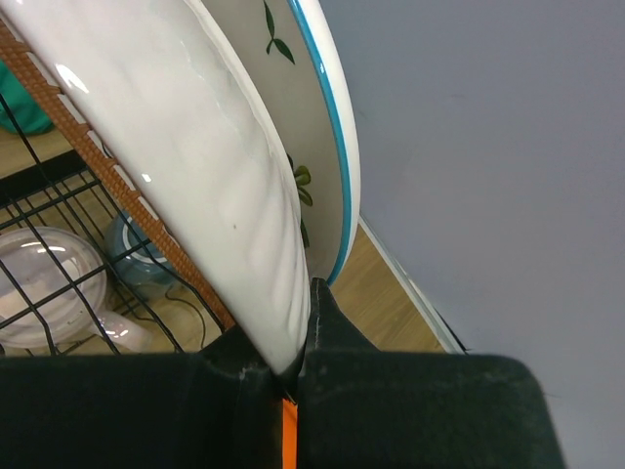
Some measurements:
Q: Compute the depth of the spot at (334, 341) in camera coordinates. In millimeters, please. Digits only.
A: 85
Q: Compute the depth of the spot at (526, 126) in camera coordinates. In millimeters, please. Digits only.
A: 360
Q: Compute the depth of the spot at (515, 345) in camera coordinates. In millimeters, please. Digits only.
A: 528
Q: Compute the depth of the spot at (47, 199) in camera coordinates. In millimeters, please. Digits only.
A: 395
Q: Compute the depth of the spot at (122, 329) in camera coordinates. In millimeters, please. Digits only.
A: 293
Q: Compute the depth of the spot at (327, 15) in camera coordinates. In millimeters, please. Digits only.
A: 451
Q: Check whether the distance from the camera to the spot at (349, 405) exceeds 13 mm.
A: Yes.
